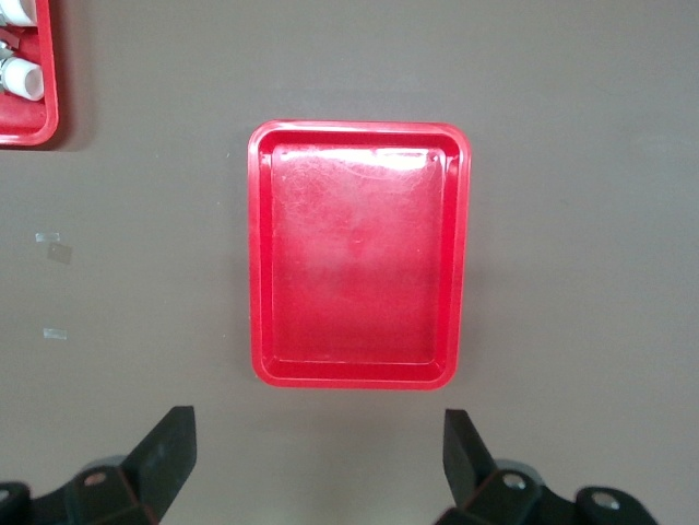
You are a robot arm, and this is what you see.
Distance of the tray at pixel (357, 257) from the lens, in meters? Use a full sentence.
From the lens, the tray is about 0.547m away.
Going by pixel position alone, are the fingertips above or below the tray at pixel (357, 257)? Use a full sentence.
In the camera image, the fingertips are below the tray at pixel (357, 257).
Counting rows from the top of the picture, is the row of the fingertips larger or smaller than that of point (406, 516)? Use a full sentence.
The row number is smaller for the fingertips.
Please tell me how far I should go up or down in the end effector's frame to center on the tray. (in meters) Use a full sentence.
Measured in the wrist cam image, the tray's vertical distance from the end effector's aim line is 0.024m up.
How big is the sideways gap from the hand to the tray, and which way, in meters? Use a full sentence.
The side offset from the fingertips to the tray works out to 0.021m to the right.
